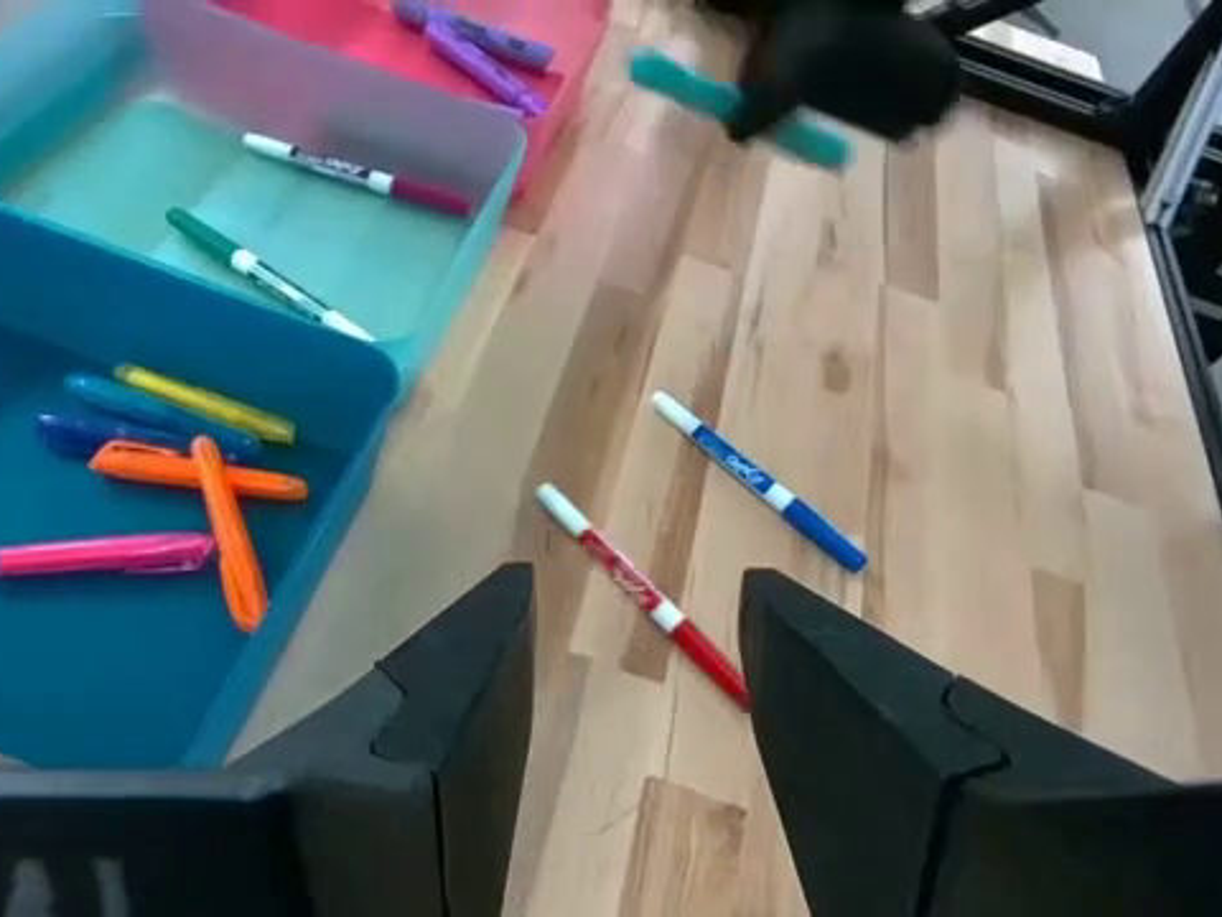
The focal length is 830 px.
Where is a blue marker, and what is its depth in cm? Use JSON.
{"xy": [780, 497], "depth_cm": 41.4}
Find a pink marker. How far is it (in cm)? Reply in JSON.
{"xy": [169, 551], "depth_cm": 32.9}
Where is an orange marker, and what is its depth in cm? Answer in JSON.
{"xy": [235, 556], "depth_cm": 33.4}
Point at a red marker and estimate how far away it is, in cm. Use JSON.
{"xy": [637, 587], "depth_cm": 37.8}
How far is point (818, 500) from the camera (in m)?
0.433
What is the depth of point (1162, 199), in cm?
67.1
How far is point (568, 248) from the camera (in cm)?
50.1
